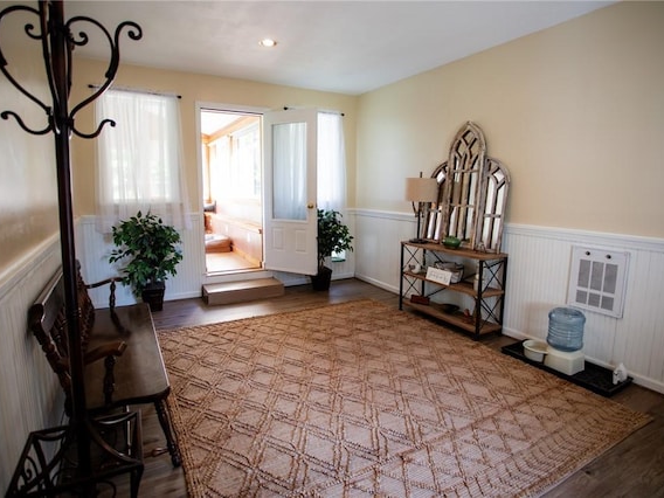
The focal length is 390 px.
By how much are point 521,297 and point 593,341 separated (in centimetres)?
66

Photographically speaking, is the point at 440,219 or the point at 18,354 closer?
the point at 18,354

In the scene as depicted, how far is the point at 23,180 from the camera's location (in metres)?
1.96

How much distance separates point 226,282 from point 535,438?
3.89 metres

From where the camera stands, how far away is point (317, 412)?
243cm

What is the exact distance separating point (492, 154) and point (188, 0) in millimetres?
2775

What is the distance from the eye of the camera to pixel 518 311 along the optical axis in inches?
139

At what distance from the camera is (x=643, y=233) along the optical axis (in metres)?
2.65

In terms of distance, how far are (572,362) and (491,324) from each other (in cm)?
92

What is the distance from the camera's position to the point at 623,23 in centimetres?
266

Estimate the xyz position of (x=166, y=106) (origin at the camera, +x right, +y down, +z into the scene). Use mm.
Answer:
(-1839, -1583, 4431)

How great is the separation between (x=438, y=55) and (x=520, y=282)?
91.0 inches

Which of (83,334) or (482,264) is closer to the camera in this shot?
(83,334)

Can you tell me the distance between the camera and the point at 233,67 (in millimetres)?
4324

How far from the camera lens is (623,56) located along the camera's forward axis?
2.68 metres

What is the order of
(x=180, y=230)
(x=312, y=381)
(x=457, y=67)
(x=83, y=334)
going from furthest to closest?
(x=180, y=230) > (x=457, y=67) > (x=312, y=381) > (x=83, y=334)

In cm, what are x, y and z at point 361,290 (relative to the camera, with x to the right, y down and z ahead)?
(40, 55, 521)

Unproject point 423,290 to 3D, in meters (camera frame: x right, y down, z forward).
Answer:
(1.04, 0.47, 4.41)

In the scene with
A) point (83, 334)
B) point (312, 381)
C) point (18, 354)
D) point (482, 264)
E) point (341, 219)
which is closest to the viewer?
point (18, 354)

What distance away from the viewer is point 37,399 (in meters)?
1.84

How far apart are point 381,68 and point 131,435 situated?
13.1ft

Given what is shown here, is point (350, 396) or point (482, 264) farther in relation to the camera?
point (482, 264)

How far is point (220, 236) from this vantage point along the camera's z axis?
786cm
